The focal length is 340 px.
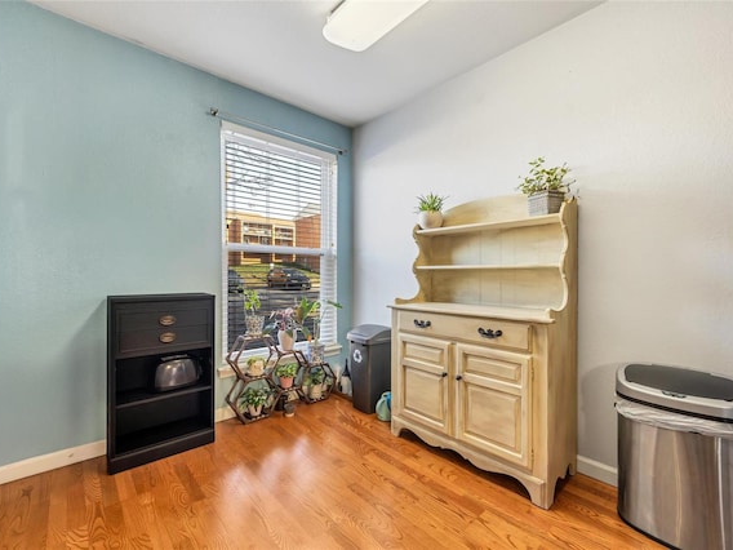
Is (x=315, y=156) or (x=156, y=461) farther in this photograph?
(x=315, y=156)

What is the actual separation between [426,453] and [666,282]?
1644mm

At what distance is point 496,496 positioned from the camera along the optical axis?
1.71m

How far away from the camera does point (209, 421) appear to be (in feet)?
7.54

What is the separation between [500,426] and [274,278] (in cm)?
211

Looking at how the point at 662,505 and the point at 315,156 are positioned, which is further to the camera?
the point at 315,156

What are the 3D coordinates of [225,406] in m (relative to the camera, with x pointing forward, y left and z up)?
(2.67, 1.10, -1.03)

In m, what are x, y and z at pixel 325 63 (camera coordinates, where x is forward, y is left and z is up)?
(2.43, 0.29, 1.51)

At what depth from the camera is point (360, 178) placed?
3441 mm

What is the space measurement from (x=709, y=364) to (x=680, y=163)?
3.18 ft

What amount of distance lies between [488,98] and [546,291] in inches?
55.6

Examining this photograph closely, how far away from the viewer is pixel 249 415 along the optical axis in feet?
8.60

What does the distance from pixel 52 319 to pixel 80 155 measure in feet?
3.26

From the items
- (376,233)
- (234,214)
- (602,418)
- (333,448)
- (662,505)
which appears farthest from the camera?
(376,233)

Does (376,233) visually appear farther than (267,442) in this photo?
Yes

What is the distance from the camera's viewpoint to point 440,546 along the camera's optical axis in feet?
4.57

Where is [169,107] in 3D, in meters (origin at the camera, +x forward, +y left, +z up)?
(2.41, 1.39, 1.18)

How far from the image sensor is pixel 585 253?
1925 millimetres

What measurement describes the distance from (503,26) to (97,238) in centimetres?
282

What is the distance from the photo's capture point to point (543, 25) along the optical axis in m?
2.02

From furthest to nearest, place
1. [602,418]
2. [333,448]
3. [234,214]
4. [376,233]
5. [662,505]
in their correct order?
[376,233] > [234,214] > [333,448] > [602,418] > [662,505]

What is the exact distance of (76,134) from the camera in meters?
2.07

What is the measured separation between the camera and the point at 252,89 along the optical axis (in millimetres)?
2789
